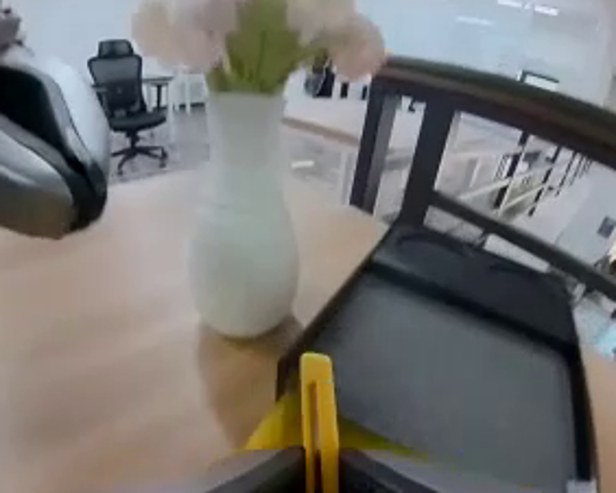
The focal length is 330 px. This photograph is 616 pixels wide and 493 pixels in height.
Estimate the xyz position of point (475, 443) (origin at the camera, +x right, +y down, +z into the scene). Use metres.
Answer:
(0.101, 0.118, 0.164)

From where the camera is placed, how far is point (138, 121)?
2.488 metres

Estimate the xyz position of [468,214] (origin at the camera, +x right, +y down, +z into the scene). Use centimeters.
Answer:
(31.5, -6.7, 61.0)

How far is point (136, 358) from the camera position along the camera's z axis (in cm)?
26.4

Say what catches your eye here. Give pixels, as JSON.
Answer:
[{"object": "yellow utility knife", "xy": [317, 411]}]

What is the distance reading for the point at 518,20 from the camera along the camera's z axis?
3.718 m

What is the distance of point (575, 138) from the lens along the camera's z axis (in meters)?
0.401

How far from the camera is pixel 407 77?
1.908ft

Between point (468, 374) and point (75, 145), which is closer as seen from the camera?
point (75, 145)

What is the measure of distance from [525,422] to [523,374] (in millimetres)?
44

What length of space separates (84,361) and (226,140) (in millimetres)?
226

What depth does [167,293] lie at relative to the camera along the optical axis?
34.1cm

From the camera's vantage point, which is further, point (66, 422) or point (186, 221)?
point (186, 221)

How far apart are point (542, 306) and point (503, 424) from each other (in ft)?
0.471

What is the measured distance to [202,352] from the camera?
0.281 metres

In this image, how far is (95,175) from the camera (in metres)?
0.110

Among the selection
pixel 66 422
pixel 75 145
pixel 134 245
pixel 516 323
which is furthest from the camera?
pixel 134 245

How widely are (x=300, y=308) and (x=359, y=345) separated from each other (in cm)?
13.3
